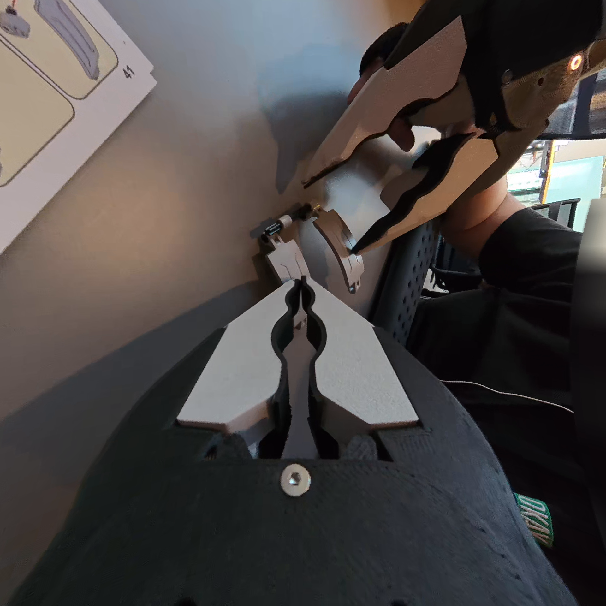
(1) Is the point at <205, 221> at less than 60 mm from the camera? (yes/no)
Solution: No.
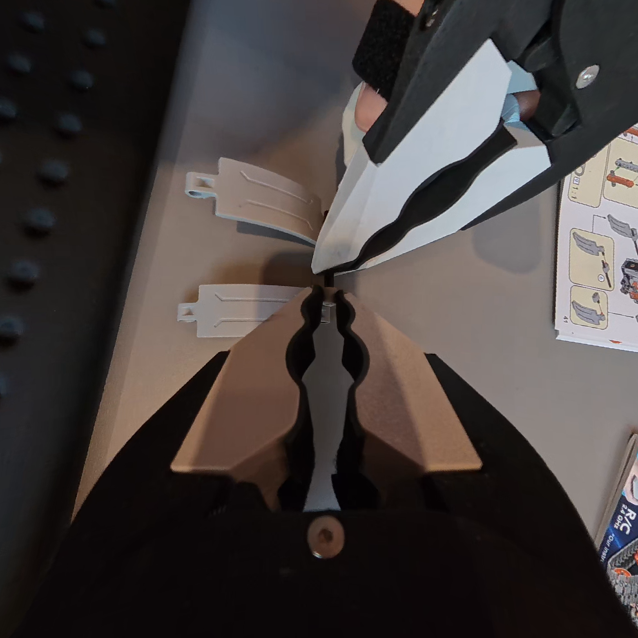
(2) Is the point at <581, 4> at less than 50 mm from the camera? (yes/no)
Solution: No.
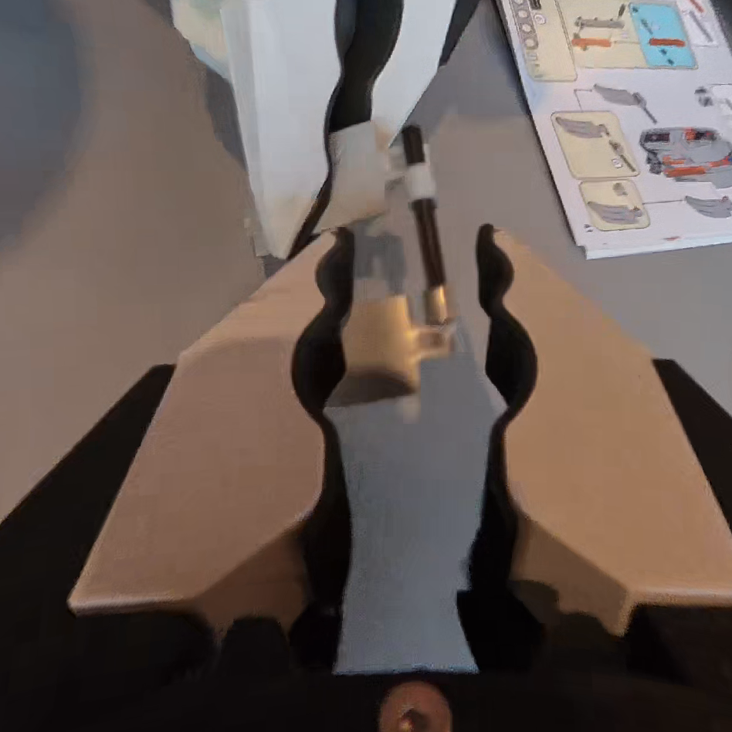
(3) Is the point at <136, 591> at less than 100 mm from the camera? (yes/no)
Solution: Yes.
